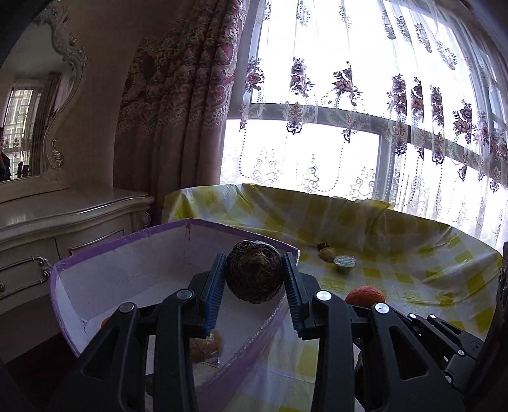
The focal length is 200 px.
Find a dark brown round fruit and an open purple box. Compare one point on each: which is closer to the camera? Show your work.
Dark brown round fruit: pixel (254, 271), depth ≈ 10.5 cm
Open purple box: pixel (127, 244), depth ≈ 27.7 cm
Comparison: 10.5 < 27.7
Closer: dark brown round fruit
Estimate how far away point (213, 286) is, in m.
0.086
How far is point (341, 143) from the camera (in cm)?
63.2
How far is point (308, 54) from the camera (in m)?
0.594
